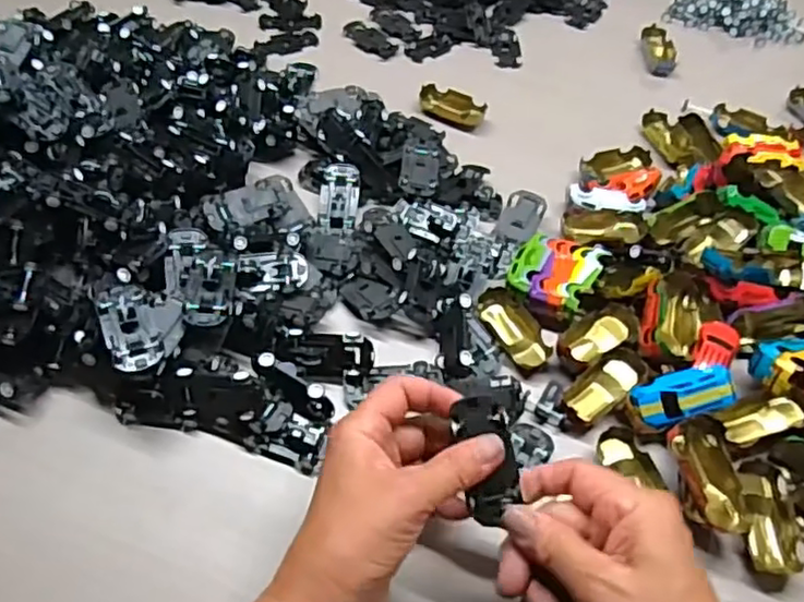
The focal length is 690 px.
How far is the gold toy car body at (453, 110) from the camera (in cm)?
65.5
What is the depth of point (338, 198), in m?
0.56
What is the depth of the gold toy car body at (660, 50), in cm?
72.3
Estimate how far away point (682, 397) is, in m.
0.44
